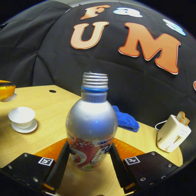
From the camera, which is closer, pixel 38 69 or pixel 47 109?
pixel 47 109

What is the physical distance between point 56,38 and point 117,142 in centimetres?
89.1

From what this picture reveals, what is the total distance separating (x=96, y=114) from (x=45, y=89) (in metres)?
0.637

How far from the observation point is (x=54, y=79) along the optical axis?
2.256 feet

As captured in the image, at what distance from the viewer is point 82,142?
73 millimetres

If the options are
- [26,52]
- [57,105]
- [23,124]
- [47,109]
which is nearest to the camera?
[23,124]

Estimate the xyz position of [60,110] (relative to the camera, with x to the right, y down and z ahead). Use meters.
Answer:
(-0.174, 0.065, 0.374)

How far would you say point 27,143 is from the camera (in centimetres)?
14.6

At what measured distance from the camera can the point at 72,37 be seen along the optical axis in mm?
512

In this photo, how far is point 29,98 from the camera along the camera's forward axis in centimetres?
37.3

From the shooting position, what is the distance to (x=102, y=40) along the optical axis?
1.452 feet

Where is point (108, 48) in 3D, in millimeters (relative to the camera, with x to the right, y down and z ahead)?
(72, -329, 446)

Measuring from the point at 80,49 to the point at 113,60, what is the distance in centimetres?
25.3

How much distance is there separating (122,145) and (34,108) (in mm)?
379

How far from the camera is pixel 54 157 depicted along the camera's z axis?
6.9 centimetres

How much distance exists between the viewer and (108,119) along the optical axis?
0.257ft

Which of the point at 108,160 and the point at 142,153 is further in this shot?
the point at 108,160
